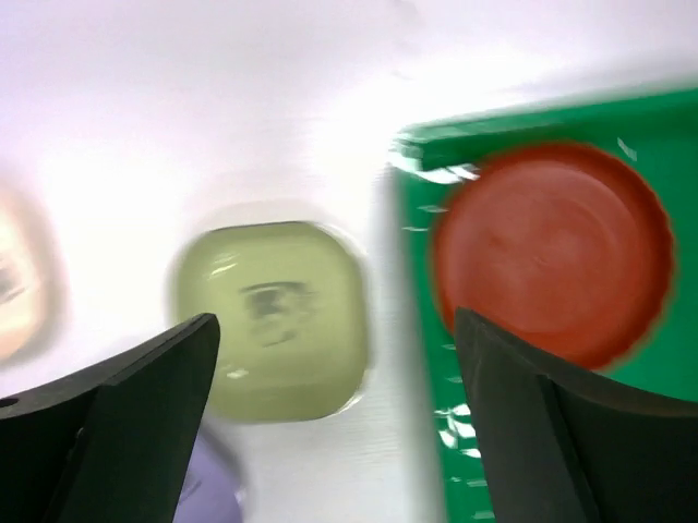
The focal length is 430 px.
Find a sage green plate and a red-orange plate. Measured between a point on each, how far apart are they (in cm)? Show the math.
Sage green plate: at (281, 286), depth ≈ 33.6 cm
Red-orange plate: at (553, 245), depth ≈ 32.0 cm
Offset in the image plane ≈ 20.7 cm
Depth offset = 33.6 − 32.0 = 1.6 cm
Straight-line distance = √(offset in the image plane² + depth offset²) = √(20.7² + 1.6²) = 20.8 cm
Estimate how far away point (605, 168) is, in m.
0.311
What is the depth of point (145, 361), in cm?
9.9
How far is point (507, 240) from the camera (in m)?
0.320
